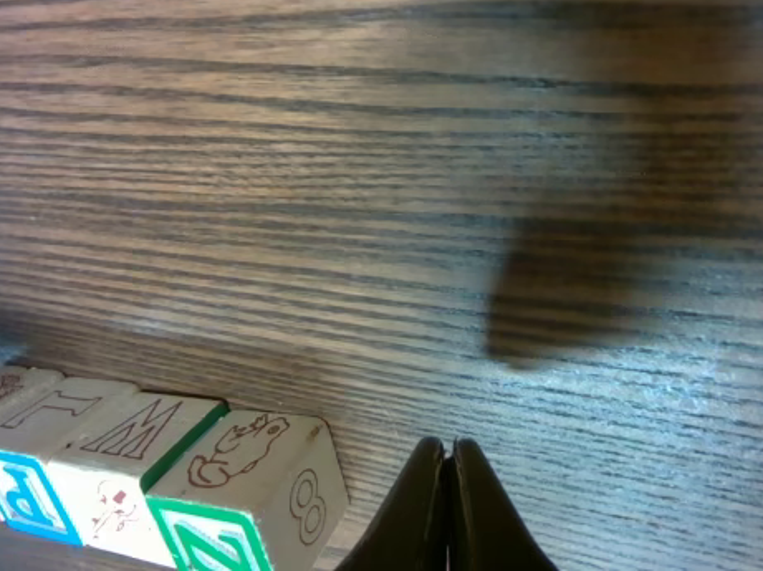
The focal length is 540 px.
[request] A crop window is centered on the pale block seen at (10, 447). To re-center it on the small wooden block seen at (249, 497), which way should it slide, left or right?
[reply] Right.
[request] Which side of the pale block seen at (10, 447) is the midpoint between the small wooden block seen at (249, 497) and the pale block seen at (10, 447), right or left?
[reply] Right.
